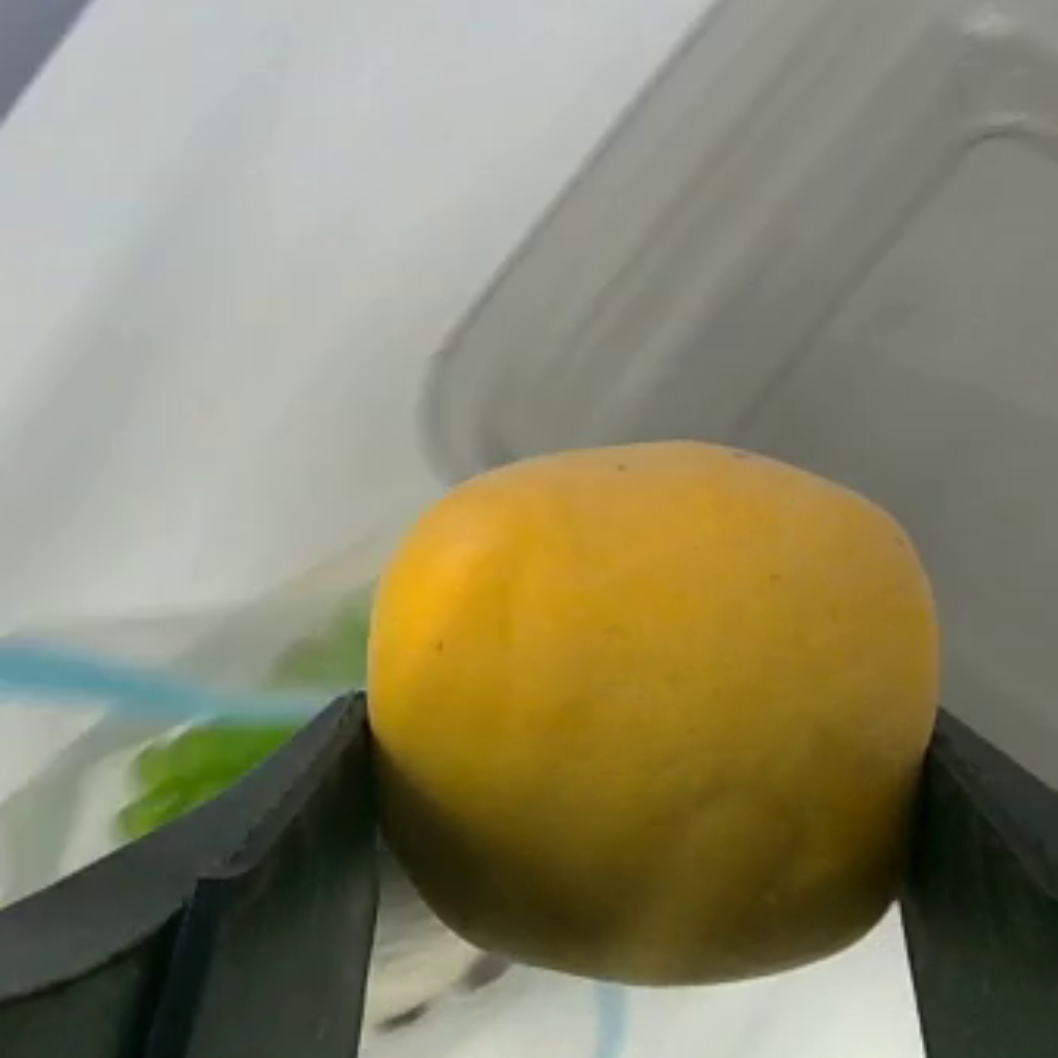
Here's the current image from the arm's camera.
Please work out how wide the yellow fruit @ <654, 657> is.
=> 2.3in.
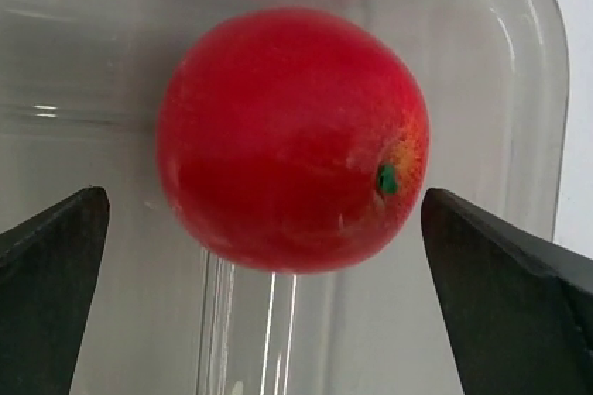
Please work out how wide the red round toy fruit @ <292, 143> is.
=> 2.8in.
